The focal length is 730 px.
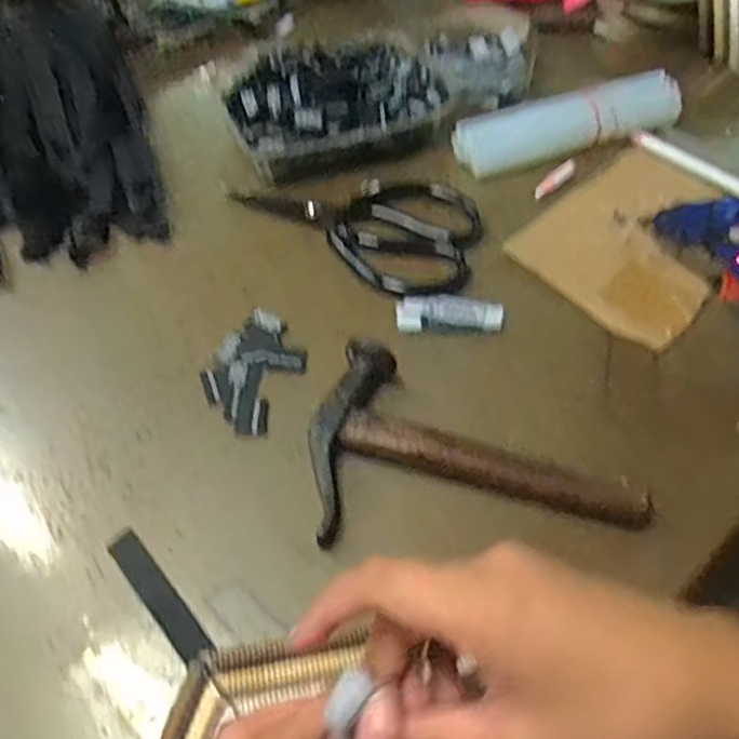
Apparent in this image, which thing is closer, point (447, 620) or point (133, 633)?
point (447, 620)

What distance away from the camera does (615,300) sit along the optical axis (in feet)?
1.59

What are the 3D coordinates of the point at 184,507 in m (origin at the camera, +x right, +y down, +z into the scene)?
(-0.102, 0.076, 0.400)

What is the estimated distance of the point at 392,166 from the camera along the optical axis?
1.841ft

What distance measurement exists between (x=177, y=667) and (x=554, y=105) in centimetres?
51.4

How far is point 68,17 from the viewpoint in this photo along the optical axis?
585 mm

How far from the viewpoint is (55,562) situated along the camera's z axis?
374 mm

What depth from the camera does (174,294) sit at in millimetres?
488

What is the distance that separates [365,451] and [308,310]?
4.73 inches

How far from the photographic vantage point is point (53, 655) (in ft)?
1.15

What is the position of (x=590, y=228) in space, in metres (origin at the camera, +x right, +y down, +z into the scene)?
(0.160, -0.102, 0.526)

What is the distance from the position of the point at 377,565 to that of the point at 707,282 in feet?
1.20

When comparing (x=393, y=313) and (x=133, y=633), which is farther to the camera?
(x=393, y=313)

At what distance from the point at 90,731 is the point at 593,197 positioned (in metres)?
0.47

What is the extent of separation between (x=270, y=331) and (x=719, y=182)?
363mm

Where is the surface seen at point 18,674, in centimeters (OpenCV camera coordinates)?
(-16.6, 14.4, 34.4)

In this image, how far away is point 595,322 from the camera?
476mm

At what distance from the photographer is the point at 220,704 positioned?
33.7 cm

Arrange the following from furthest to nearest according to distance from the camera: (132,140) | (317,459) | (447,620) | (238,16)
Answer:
(238,16) → (132,140) → (317,459) → (447,620)

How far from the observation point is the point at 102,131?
53.5 cm

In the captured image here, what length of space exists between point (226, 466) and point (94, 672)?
12.3 cm

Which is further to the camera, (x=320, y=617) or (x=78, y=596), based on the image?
(x=78, y=596)

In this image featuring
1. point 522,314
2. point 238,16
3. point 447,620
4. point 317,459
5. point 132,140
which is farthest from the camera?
point 238,16
